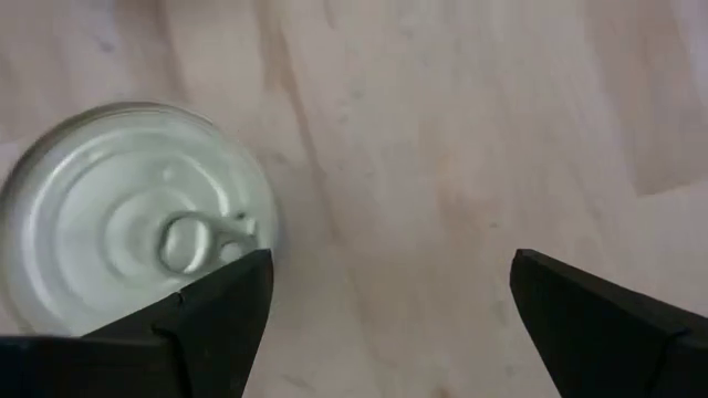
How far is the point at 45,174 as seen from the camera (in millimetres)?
140

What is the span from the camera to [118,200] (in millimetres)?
144

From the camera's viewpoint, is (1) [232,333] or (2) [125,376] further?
(1) [232,333]

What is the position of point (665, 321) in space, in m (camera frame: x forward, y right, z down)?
(0.062, 0.054, 0.021)

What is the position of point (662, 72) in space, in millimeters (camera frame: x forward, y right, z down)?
(165, 143, -60)

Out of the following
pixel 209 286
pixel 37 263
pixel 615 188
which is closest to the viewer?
pixel 209 286

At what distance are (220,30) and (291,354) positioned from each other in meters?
0.140

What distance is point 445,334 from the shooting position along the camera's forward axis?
0.150 metres

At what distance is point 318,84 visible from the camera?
0.154m

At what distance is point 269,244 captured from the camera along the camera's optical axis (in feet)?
0.485

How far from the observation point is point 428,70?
0.157 metres

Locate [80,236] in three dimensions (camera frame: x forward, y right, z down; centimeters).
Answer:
(14.1, -10.9, 1.4)

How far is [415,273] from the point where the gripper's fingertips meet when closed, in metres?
0.046

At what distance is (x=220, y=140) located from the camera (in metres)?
0.149

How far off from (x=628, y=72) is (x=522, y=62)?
0.051m

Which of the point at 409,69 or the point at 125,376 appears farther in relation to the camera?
the point at 409,69

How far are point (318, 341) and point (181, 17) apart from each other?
149 mm

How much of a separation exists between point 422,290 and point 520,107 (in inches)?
3.61

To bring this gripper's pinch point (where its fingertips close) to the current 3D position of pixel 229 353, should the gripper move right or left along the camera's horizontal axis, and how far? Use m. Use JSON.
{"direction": "left", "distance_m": 0.038}

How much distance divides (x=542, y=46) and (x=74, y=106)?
0.204 m

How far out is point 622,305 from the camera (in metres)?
0.068

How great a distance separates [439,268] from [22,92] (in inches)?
7.37

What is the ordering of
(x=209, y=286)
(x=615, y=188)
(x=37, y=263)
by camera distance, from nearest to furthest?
(x=209, y=286), (x=37, y=263), (x=615, y=188)

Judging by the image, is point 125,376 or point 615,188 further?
point 615,188

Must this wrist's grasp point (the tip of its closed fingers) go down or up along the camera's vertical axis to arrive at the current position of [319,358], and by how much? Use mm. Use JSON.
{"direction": "down", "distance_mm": 46}

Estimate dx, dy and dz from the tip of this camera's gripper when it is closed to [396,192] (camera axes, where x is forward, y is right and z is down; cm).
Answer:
(4.3, 0.7, -2.2)

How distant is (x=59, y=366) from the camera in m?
0.038
